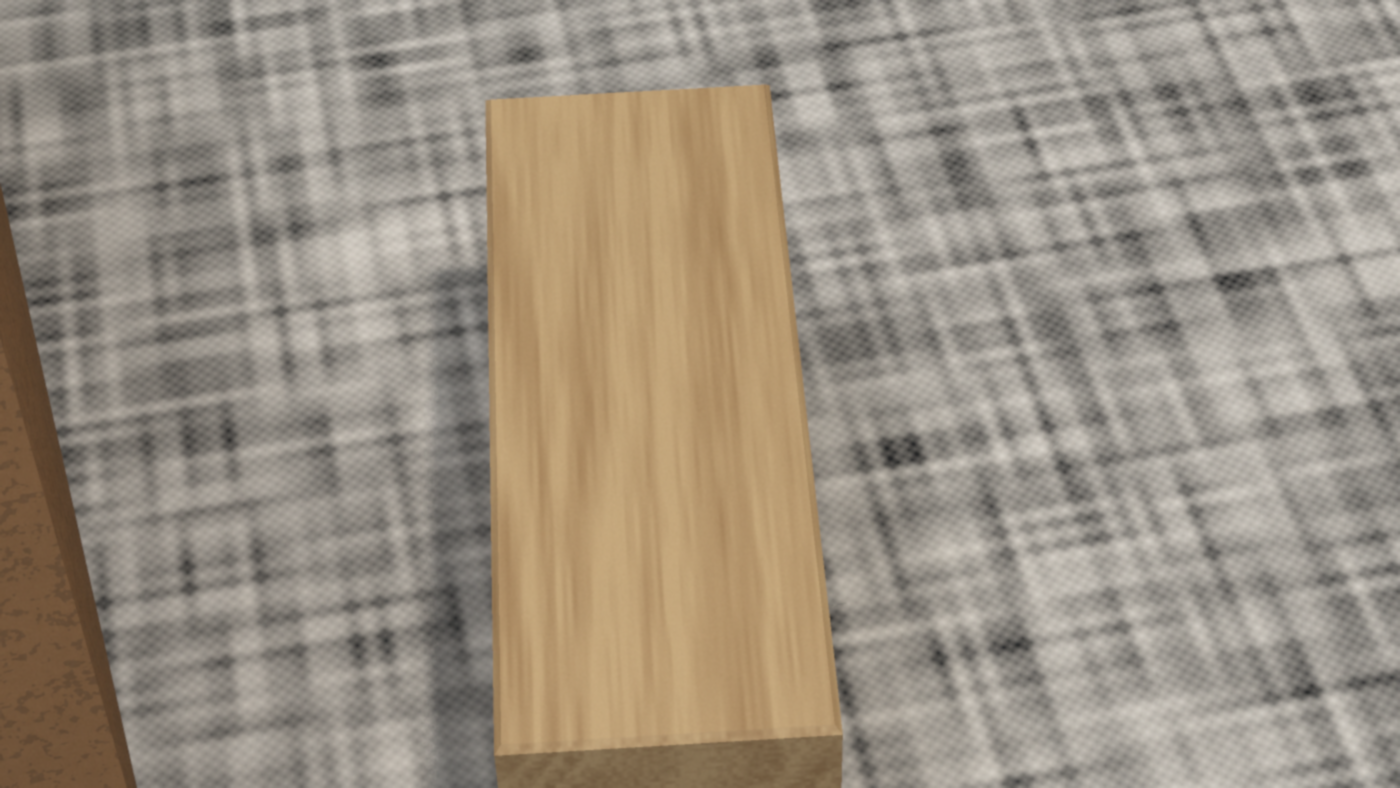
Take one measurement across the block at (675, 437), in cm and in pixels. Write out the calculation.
Physical size ≈ 5.7 cm
Endpoints: (490, 440), (808, 436)
Size in pixels = √((808 - 490)² + (440 - 436)²) = 318 px
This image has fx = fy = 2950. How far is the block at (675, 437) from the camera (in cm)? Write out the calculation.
Distance from the camera = focal length · physical size / size in pixels = 2950 · 5.7 / 318 = 52.9 cm
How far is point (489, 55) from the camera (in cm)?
71.7
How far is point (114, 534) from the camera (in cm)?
61.6
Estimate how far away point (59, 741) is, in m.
0.484
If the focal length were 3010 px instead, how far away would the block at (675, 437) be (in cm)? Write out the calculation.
Distance from the camera = focal length · physical size / size in pixels = 3010 · 5.7 / 318 = 54.0 cm
